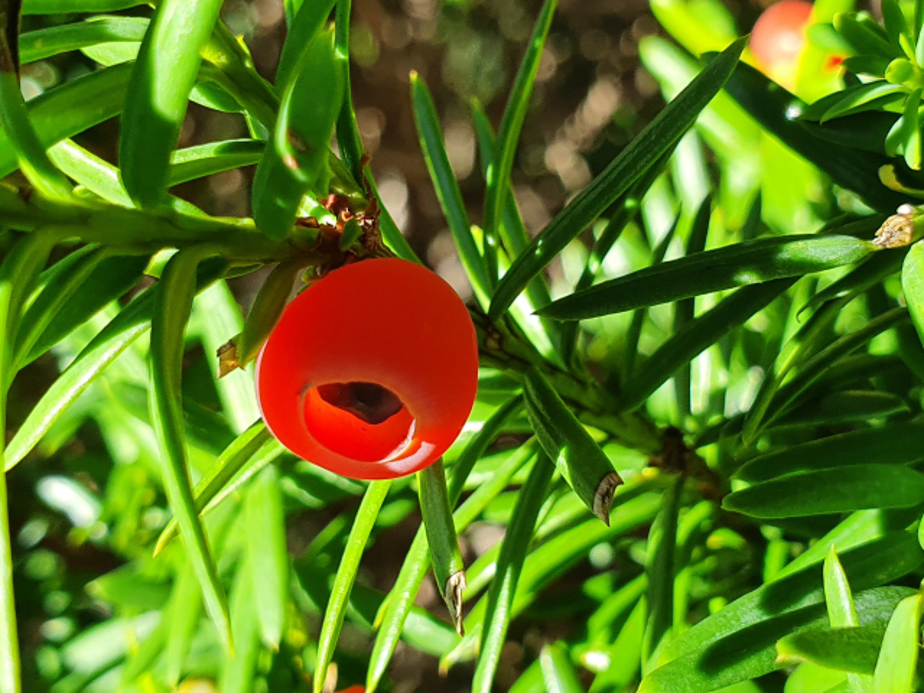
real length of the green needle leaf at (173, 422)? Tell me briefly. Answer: I'd guess 0.7 in.
